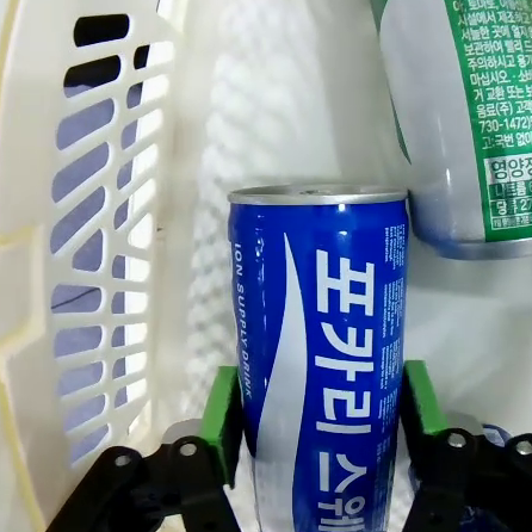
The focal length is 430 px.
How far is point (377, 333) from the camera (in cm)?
11.0
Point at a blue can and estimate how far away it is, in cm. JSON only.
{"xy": [322, 369], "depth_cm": 10.9}
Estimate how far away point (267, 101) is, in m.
0.140
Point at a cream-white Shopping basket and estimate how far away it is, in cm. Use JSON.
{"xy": [97, 214], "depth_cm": 9.9}
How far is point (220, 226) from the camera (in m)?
0.150
